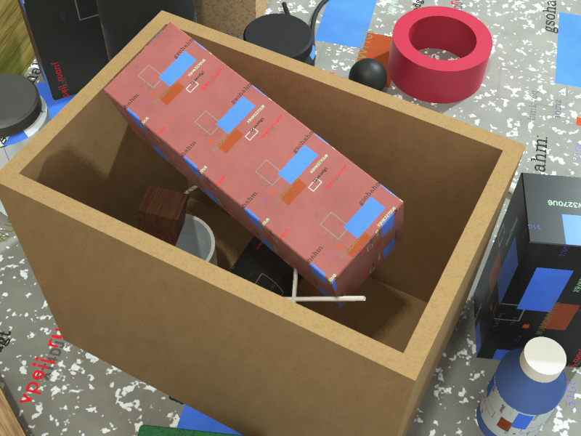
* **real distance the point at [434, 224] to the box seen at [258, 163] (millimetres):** 194
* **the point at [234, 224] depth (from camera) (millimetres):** 756
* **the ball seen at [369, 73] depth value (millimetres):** 839
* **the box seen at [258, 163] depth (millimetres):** 489
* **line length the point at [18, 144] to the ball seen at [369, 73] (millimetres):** 375
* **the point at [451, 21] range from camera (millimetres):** 888
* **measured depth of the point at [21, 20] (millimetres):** 1470
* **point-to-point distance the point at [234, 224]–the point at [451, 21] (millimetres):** 360
